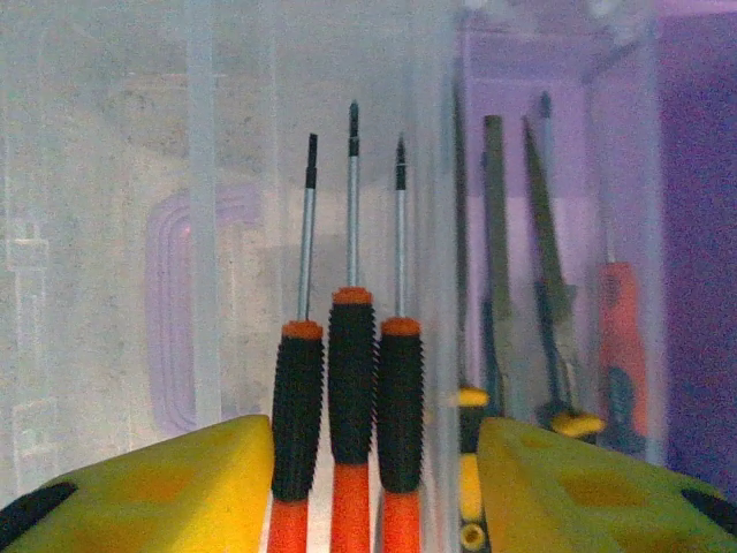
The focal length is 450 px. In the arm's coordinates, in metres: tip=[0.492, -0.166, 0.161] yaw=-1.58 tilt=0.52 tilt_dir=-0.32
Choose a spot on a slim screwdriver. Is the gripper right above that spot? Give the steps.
Slim screwdriver: at (351, 348)
Going straight down, the gripper lands at: (359, 410)
Gap right in the picture ≈ -0.002 m
Gap up in the picture ≈ 0.015 m
Picture right, in the arm's axes = (cos(yaw), sin(yaw)) = (cos(-1.58), sin(-1.58)) = (-0.009, -1.000)
Picture up, in the arm's axes = (-sin(yaw), cos(yaw)) = (1.000, -0.009)
Move = gap right × picture right + gap up × picture up = -0.002 × (-0.009, -1.000) + 0.015 × (1.000, -0.009) = (0.015, 0.002) m
Goal = tip + move = (0.492, -0.166) + (0.015, 0.002) = (0.507, -0.164) m
Length of the move = √(0.015² + 0.002²) = 0.015 m
Lined up (within 0.02 m)? 0.015 < 0.02, so yes
